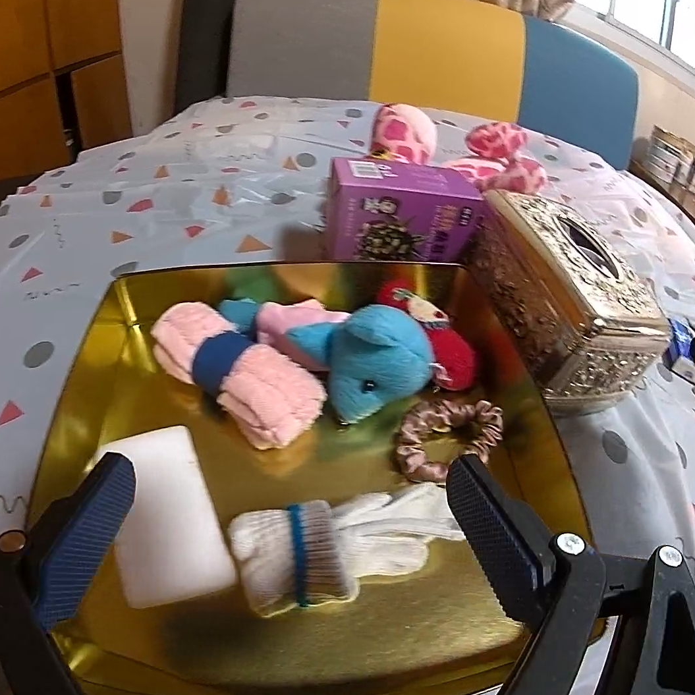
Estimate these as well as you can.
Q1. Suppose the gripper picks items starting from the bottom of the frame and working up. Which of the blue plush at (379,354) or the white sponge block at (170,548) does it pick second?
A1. the blue plush

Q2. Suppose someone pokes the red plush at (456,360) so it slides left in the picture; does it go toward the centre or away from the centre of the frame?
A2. toward the centre

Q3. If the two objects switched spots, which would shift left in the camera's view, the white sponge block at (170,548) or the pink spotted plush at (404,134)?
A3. the pink spotted plush

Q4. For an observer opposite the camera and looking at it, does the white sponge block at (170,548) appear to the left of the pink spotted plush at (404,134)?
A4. no

